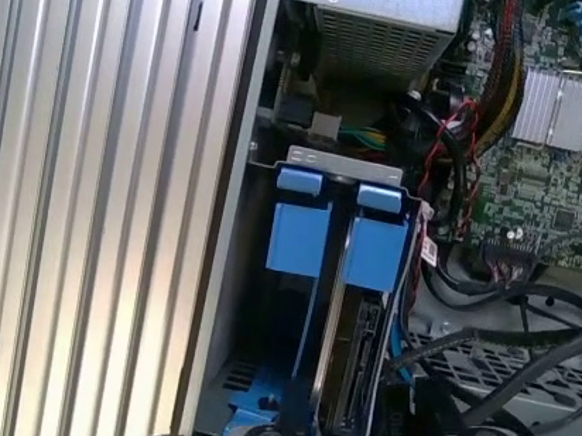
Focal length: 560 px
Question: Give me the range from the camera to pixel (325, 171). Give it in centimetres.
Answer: 21.4 centimetres

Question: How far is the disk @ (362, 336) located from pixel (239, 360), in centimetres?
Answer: 8.9 centimetres

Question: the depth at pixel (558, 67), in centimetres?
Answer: 33.0 centimetres

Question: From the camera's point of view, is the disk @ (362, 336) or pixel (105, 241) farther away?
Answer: pixel (105, 241)

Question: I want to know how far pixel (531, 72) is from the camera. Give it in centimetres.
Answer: 32.7 centimetres

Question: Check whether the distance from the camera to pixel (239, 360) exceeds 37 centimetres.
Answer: no

